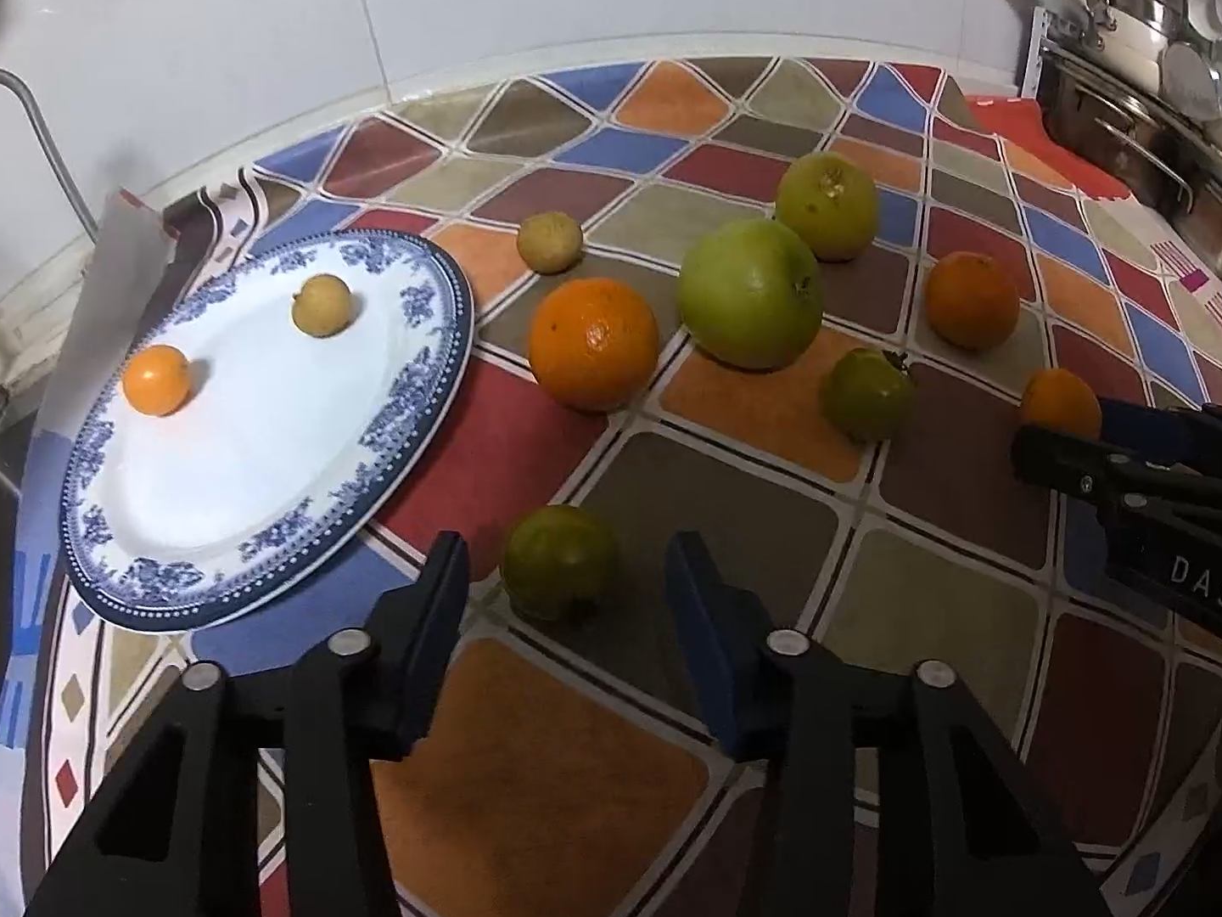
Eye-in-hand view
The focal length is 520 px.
Prompt: So how far away from us is the green apple seen at (749, 300) in this picture? Answer in centimetres.
Response: ~14.3 cm

Prompt: The small orange fruit seen at (594, 330) less wide than 2 cm?
Response: no

